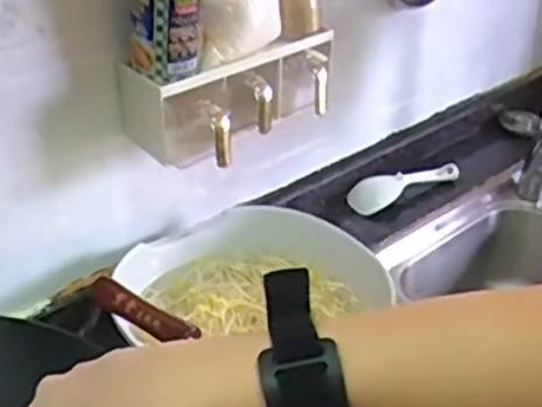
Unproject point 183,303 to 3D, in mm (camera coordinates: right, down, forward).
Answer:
(-99, 114, 860)

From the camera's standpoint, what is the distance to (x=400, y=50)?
115.8 cm

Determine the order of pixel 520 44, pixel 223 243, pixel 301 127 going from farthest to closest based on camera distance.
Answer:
pixel 520 44 > pixel 301 127 > pixel 223 243

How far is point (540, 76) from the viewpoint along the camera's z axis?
1.561m

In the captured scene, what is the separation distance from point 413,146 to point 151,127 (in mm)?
606

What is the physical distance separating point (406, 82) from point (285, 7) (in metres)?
0.401

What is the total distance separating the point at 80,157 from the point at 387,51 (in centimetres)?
53.6

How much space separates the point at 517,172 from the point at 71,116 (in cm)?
76.3

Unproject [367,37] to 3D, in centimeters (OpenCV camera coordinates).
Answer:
(14.3, -24.5, 110.9)

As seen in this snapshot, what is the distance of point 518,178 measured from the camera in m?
1.243

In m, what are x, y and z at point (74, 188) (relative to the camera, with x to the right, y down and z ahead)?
(-0.214, -0.016, 0.827)

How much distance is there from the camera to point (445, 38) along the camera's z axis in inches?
55.06

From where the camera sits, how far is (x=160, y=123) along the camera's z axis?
76.8 centimetres

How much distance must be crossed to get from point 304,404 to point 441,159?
998 mm

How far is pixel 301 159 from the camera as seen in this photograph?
1104mm

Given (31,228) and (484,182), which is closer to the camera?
(31,228)

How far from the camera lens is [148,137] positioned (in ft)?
2.616

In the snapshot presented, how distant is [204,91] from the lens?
776 mm

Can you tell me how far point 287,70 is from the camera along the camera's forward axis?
89.1 centimetres

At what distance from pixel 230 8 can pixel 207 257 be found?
12.02 inches

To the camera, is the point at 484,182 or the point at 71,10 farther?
the point at 484,182

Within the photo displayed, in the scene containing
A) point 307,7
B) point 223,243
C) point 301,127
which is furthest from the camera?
point 301,127
